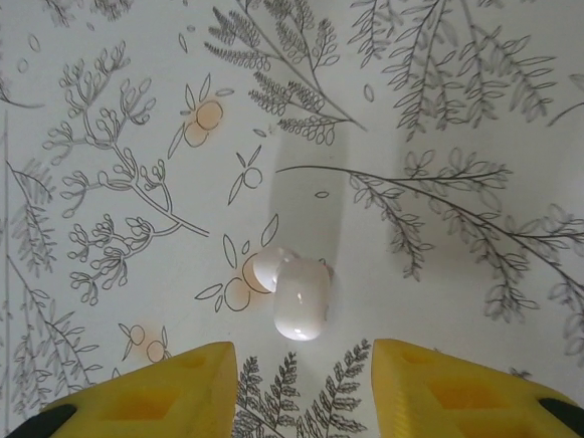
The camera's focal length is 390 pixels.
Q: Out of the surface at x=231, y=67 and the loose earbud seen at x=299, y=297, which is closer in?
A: The loose earbud seen at x=299, y=297
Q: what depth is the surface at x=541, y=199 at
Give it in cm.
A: About 9.7 centimeters
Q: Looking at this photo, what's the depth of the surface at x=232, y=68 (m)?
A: About 0.136 meters
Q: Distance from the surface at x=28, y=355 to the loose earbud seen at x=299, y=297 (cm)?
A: About 10.9 centimeters
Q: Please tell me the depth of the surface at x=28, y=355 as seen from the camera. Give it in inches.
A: About 5.6 inches
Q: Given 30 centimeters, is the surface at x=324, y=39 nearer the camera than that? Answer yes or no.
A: Yes
